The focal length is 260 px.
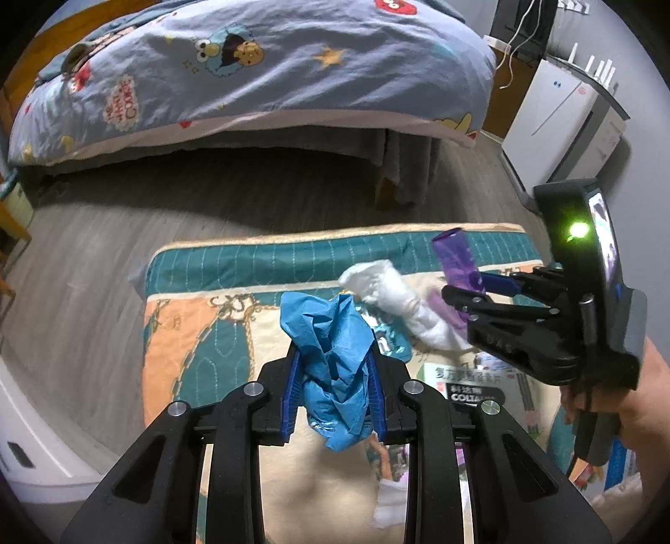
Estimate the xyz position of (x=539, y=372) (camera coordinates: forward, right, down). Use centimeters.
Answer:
(9.8, 10.8, 5.1)

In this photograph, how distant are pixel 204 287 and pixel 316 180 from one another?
51.8 cm

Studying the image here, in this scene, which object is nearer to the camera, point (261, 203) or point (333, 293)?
point (333, 293)

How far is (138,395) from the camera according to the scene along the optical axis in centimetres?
35.4

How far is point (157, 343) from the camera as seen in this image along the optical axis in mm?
198

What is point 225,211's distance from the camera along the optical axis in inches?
23.00

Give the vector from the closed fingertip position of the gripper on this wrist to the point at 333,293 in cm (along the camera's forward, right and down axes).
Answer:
(11.5, -0.2, -1.9)

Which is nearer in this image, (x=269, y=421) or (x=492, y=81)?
(x=269, y=421)

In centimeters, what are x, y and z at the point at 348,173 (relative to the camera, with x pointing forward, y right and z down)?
(69.7, 3.7, -29.4)

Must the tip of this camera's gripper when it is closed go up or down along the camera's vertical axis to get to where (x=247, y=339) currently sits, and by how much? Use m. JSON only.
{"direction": "down", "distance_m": 0.021}

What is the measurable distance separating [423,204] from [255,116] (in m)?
0.49

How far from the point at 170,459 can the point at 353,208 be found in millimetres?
630

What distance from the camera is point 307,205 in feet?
2.03

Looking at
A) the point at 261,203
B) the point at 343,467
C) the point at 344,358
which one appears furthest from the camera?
the point at 261,203

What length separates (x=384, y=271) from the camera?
8.66 inches

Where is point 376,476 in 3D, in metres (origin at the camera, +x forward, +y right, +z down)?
(0.165, 0.034, 0.166)

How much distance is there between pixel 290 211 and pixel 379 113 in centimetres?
32.8

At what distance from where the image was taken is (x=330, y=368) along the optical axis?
0.10 meters

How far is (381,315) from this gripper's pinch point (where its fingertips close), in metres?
0.11

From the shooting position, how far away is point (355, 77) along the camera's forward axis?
1.031 ft

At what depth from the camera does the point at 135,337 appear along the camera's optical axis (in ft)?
1.34

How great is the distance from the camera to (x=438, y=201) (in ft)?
2.24

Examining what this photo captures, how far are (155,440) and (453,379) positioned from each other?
21.3 centimetres

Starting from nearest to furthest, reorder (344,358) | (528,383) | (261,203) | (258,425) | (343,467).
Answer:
(258,425) < (344,358) < (343,467) < (528,383) < (261,203)

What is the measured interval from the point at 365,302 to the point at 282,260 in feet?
0.29

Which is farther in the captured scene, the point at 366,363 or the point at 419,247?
the point at 419,247

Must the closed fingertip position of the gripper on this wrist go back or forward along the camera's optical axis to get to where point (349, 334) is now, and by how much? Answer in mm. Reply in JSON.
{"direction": "back", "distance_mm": 30}
